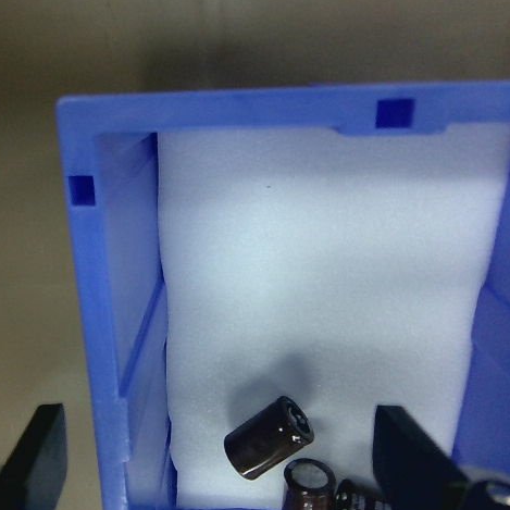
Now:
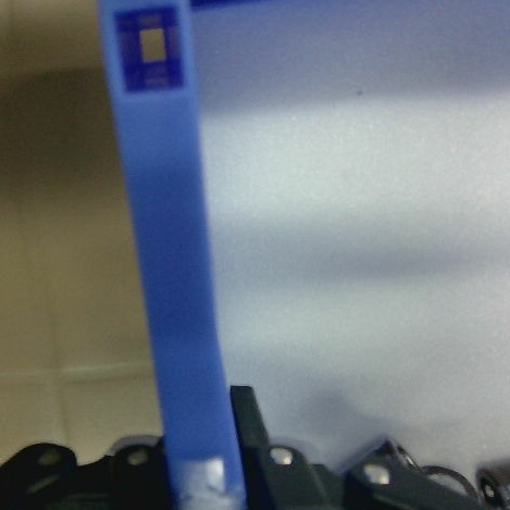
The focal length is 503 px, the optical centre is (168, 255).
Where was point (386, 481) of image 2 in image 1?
on the gripper
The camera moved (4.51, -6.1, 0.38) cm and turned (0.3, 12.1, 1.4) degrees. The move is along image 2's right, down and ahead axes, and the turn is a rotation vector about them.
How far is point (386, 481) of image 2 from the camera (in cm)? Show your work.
Same point in image 1: it moves with the camera, so can't triangulate
Depth by eye ≈ 10.2 cm
